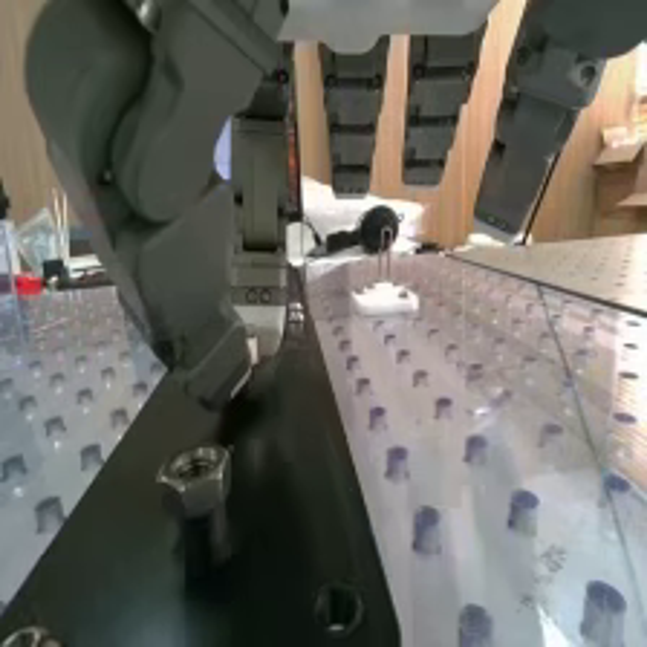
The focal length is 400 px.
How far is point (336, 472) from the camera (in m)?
0.098
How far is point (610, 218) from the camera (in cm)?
284.7
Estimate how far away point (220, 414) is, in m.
0.132
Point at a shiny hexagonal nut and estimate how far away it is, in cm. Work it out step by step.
Position in the image: (197, 480)
Edge pixels: (185, 451), (213, 508)
Span in the image = √((213 − 185)² + (508 − 451)²) = 64 px
Real span ≈ 1.2 cm
Distance = focal length × real span ÷ span in the image = 400 × 1.2 ÷ 64 = 7.5 cm
